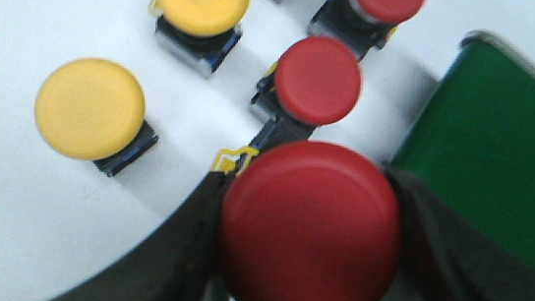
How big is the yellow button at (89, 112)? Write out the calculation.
Physical size ≈ 3.8 cm
Edges: (89, 58), (89, 159)
Size in pixels = 159 − 58 = 101 px
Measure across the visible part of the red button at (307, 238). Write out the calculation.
Physical size ≈ 3.8 cm
Edges: (220, 238), (399, 238)
Size in pixels = 399 − 220 = 179 px
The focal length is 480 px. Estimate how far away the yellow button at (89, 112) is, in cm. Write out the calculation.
Depth = focal length × physical size ÷ size in pixels = 480 × 3.8 ÷ 101 = 18.1 cm
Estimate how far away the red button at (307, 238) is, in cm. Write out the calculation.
Depth = focal length × physical size ÷ size in pixels = 480 × 3.8 ÷ 179 = 10.2 cm
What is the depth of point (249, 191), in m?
0.102
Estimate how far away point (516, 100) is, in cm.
23.1
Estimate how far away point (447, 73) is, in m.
0.237
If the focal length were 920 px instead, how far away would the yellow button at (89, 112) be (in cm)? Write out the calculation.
Depth = focal length × physical size ÷ size in pixels = 920 × 3.8 ÷ 101 = 34.6 cm
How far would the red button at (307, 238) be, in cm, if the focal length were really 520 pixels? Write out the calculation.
Depth = focal length × physical size ÷ size in pixels = 520 × 3.8 ÷ 179 = 11.0 cm
